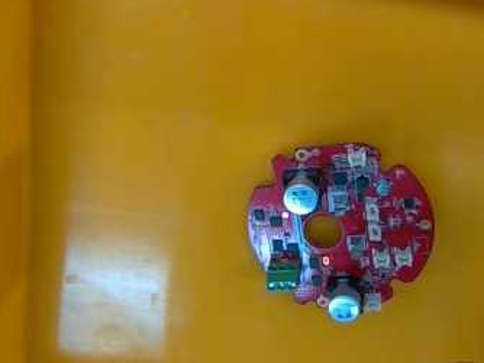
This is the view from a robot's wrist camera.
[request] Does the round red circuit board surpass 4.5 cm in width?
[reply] yes
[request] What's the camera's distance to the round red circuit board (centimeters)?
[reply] 27.9 cm
